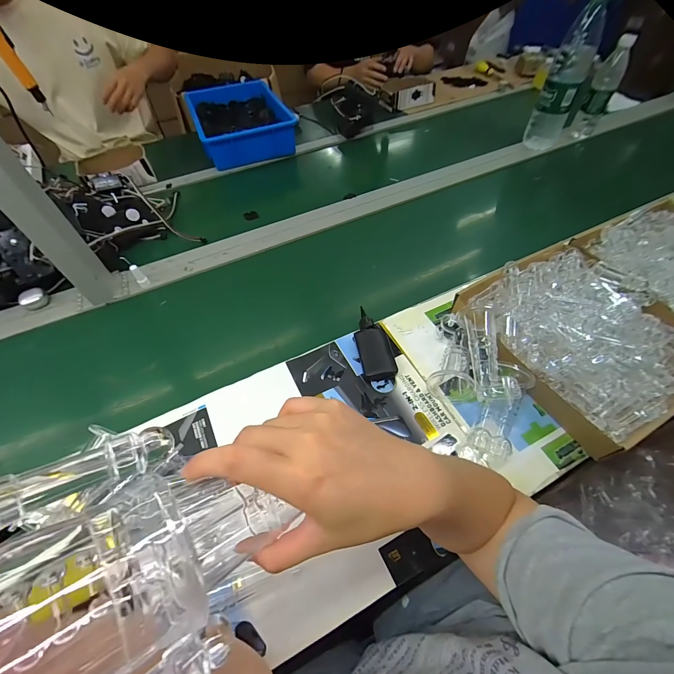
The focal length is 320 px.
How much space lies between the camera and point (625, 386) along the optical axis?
1.431 feet

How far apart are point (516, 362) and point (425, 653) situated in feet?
1.190

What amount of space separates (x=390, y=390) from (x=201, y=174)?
852mm

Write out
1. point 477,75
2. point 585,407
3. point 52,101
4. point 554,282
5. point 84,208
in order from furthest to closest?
1. point 477,75
2. point 52,101
3. point 84,208
4. point 554,282
5. point 585,407

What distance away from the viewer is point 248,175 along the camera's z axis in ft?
3.465

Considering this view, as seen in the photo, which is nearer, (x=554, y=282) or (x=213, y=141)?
(x=554, y=282)

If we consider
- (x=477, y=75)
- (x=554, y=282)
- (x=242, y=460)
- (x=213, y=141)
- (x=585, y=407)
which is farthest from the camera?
(x=477, y=75)

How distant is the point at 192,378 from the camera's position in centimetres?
86.1

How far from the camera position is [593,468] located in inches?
28.94

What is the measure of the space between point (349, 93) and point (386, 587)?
127.1 cm

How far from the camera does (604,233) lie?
0.644 meters

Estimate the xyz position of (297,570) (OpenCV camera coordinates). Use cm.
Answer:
(-4.4, 26.0, 35.9)

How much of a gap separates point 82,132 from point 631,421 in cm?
162.8

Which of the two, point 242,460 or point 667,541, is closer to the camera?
point 242,460

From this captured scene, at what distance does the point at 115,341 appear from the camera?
0.657m

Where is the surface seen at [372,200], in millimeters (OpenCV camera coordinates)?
(92, -350, 829)

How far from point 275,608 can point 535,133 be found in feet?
4.247

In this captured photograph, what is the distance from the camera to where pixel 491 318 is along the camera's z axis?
469mm

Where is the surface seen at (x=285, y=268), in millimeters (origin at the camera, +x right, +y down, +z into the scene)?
(-146, -195, 920)

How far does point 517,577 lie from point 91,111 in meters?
1.560

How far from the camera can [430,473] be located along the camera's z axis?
22.6 cm

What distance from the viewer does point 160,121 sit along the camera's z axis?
1201mm

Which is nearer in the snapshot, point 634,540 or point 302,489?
point 302,489
